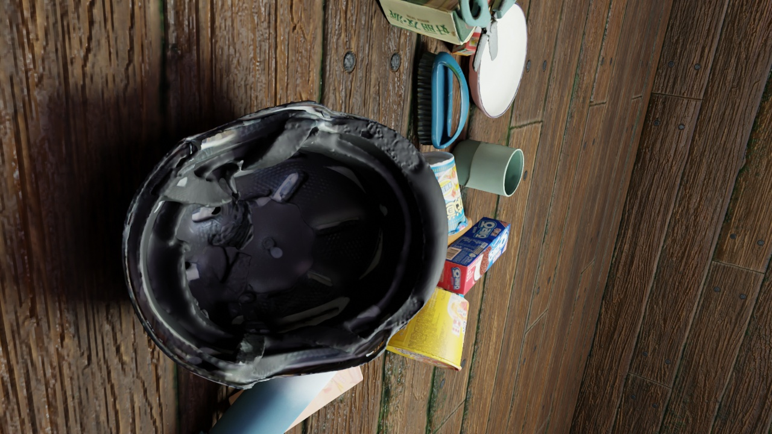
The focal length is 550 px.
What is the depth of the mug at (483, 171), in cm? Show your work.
Edge pixels: (452, 153), (523, 168)
Physical size across the view ≈ 12.7 cm
Apparent size = √((523 − 452)² + (168 − 153)²) = 73 px
Depth = focal length × physical size / apparent size = 550 × 12.7 / 73 = 95.7 cm
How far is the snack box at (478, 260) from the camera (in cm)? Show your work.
Edge pixels: (502, 221), (440, 287)
Physical size across the view ≈ 15.6 cm
Apparent size = √((502 − 440)² + (287 − 221)²) = 91 px
Depth = focal length × physical size / apparent size = 550 × 15.6 / 91 = 94.3 cm
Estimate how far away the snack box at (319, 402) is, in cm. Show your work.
Edge pixels: (230, 403), (363, 375)
Physical size across the view ≈ 16.7 cm
Apparent size = √((363 − 230)² + (403 − 375)²) = 136 px
Depth = focal length × physical size / apparent size = 550 × 16.7 / 136 = 67.5 cm
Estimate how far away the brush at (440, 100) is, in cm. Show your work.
Edge pixels: (443, 51), (443, 148)
Physical size across the view ≈ 14.1 cm
Apparent size = 148 − 51 = 97 px
Depth = focal length × physical size / apparent size = 550 × 14.1 / 97 = 79.9 cm
